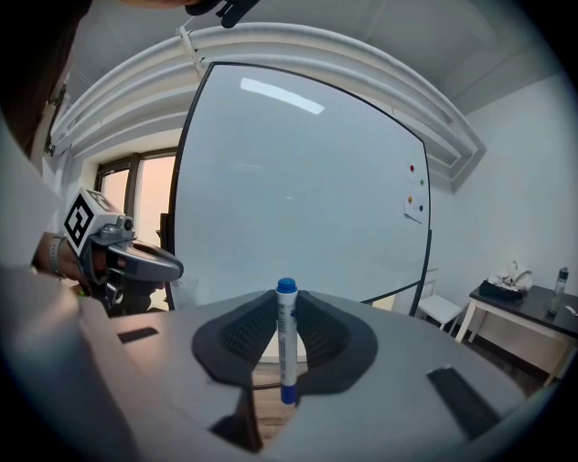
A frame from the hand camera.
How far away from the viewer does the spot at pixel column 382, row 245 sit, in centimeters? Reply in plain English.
Relative to the camera, the spot at pixel column 382, row 245 sits at a depth of 50.9 centimetres.
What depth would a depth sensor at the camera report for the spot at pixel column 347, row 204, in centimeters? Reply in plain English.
In camera coordinates, the spot at pixel column 347, row 204 has a depth of 44.7 centimetres.
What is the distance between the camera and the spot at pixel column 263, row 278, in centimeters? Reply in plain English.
The distance between the lens and the spot at pixel column 263, row 278 is 39.0 centimetres.
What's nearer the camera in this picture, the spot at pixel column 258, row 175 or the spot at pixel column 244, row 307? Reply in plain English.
Checking the spot at pixel column 258, row 175 against the spot at pixel column 244, row 307, the one with less depth is the spot at pixel column 244, row 307.
